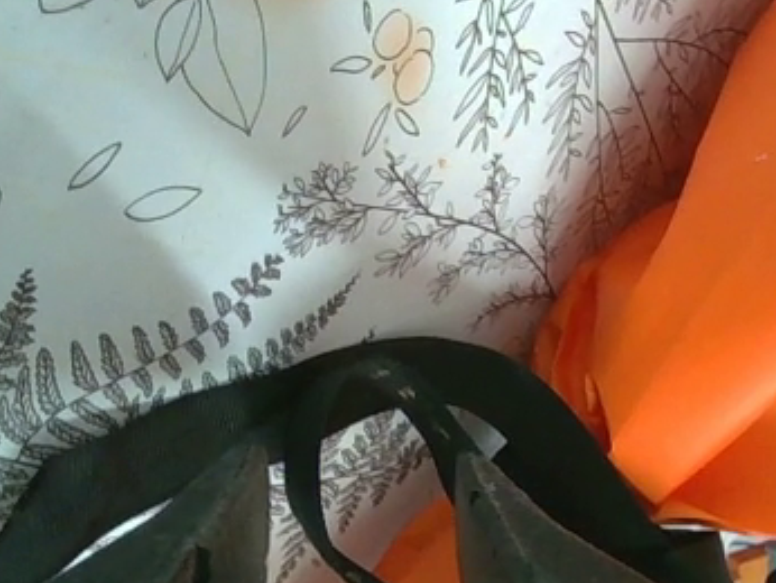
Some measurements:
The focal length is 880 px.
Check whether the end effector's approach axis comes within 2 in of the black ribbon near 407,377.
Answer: Yep
